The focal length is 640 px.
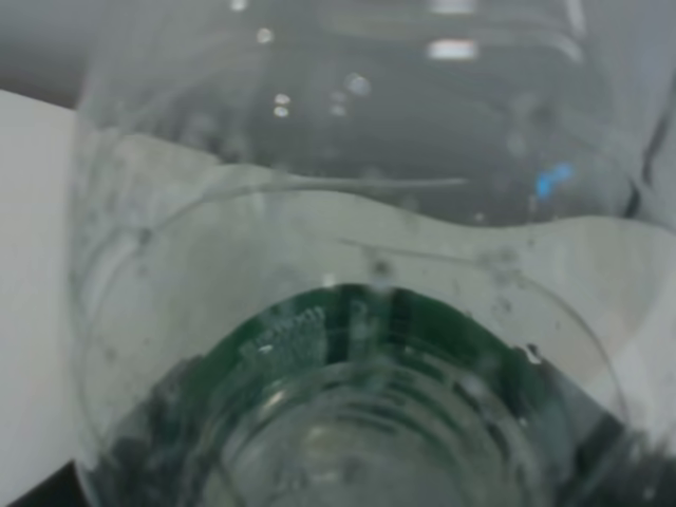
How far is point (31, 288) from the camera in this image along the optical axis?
0.211 m

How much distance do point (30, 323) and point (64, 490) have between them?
146 mm

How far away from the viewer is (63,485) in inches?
2.87

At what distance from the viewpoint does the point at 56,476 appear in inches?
2.96

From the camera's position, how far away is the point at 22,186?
0.804ft

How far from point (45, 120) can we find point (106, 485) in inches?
9.07

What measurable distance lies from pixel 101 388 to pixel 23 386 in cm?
2.2

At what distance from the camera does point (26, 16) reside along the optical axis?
0.994ft

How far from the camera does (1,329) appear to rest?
198 millimetres

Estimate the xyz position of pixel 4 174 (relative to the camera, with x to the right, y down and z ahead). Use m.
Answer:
(-0.127, -0.030, 0.247)

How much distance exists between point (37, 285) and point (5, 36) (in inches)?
6.16

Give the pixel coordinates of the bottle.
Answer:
[349, 317]

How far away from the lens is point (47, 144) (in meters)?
0.265

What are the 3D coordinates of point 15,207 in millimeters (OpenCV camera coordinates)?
(-118, -17, 237)

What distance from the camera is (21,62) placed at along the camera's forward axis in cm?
31.4
